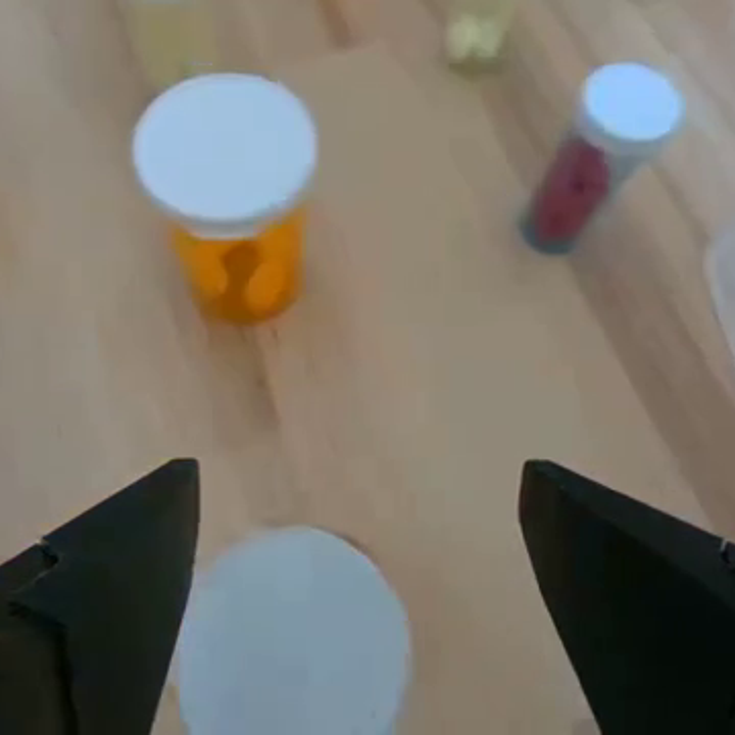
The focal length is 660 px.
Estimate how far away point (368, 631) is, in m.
0.18
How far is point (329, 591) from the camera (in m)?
0.19
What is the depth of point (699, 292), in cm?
22.1
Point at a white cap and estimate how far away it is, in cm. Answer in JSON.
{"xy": [225, 125], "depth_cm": 16.0}
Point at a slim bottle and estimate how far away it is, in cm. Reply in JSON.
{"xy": [629, 105], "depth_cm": 17.2}
